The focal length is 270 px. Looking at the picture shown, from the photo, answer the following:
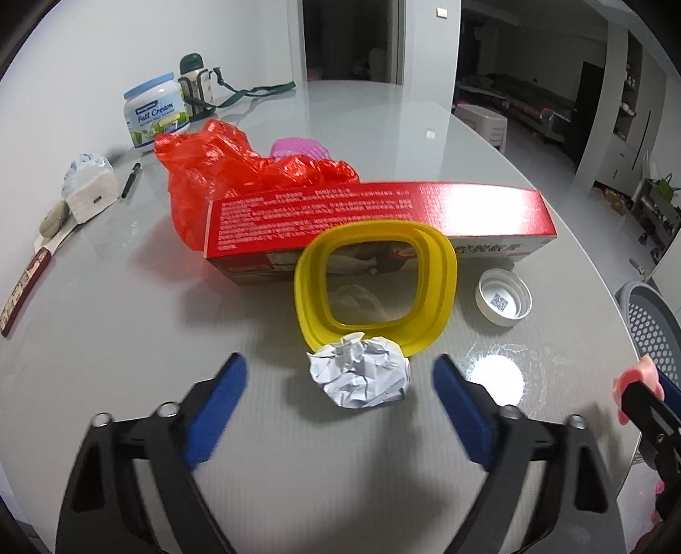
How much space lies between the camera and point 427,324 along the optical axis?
0.425 feet

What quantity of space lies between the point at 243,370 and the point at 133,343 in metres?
0.11

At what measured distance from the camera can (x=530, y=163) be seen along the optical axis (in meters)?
2.14

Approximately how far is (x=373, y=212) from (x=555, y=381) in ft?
0.50

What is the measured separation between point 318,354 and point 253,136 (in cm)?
39.0

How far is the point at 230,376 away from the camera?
9.2 centimetres

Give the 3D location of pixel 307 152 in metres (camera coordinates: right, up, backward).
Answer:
(-0.028, 0.107, -0.209)

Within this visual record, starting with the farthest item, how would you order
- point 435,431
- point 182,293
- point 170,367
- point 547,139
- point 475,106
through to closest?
point 547,139
point 475,106
point 182,293
point 170,367
point 435,431

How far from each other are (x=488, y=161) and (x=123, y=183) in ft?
1.92

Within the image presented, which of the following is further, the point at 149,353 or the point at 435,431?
the point at 149,353

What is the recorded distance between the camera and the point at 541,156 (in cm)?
236.5

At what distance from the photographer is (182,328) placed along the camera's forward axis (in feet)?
0.48

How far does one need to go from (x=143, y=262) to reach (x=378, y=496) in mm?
245

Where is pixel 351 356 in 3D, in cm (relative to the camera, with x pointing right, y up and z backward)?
(0.5, -3.3, -10.7)

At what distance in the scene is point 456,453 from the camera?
0.324 ft

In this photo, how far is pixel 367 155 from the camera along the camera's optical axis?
29.6 cm

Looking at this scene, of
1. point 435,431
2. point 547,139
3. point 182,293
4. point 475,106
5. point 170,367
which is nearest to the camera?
point 435,431

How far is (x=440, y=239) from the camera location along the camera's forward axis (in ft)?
0.35

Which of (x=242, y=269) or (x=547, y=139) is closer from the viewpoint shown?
(x=242, y=269)

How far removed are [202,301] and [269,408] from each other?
8.7cm

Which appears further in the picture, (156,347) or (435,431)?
(156,347)

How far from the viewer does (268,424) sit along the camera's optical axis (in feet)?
0.37

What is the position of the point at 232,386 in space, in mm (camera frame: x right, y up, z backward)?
(-42, -42, -91)
